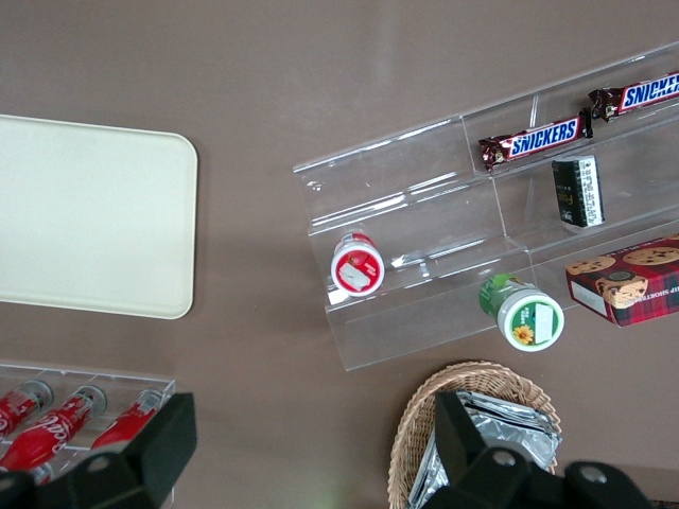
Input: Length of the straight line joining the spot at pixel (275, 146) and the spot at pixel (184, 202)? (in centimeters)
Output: roughly 14.4cm
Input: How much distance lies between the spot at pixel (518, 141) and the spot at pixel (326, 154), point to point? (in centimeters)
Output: approx 23.1cm
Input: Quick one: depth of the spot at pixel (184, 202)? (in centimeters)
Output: Close to 56.6cm.
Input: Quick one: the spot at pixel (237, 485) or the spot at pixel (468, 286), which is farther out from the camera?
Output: I'd go with the spot at pixel (237, 485).
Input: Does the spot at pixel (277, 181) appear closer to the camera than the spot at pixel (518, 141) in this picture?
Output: no
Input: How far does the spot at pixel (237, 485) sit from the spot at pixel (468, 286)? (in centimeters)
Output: Looks like 46.5cm.
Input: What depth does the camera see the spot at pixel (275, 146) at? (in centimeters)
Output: Looks like 54.9cm.
